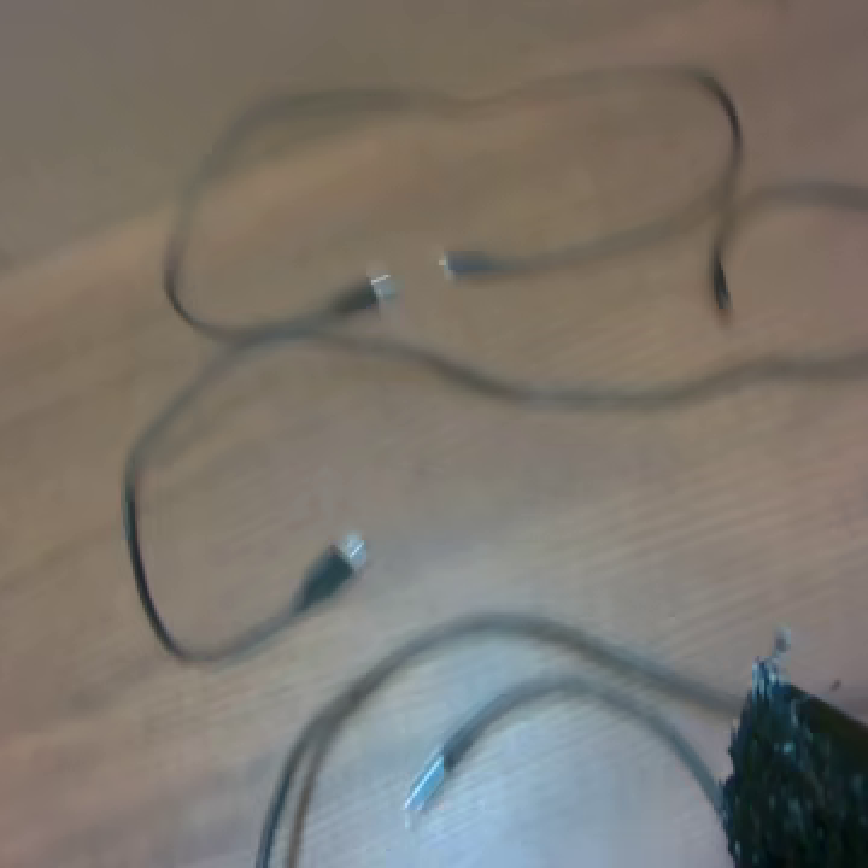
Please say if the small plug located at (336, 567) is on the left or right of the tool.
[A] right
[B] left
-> B
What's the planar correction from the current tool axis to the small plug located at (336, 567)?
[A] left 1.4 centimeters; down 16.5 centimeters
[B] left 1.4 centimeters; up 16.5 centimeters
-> A
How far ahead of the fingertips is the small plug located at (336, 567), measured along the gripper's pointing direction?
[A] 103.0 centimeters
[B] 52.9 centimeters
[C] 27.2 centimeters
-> C
